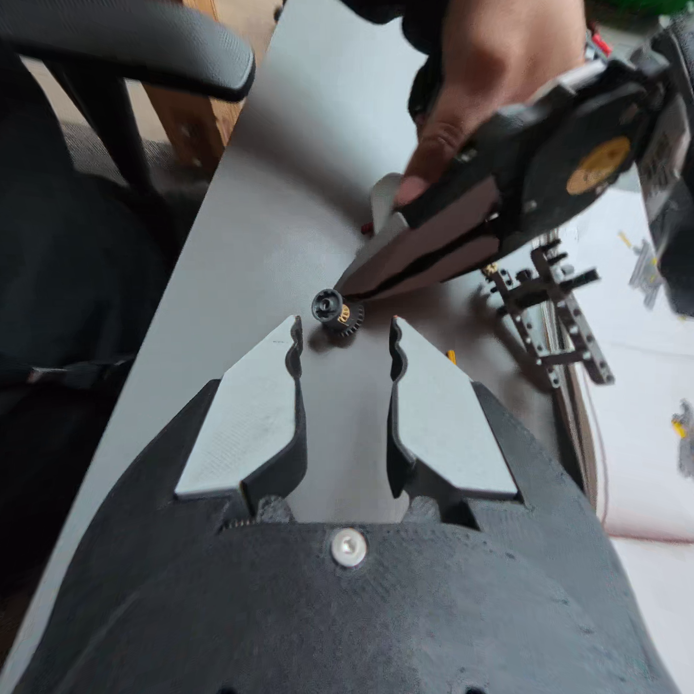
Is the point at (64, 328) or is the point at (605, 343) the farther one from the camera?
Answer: It's the point at (605, 343).
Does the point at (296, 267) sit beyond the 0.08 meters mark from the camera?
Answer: Yes.
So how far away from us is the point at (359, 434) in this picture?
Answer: About 0.175 meters from the camera.
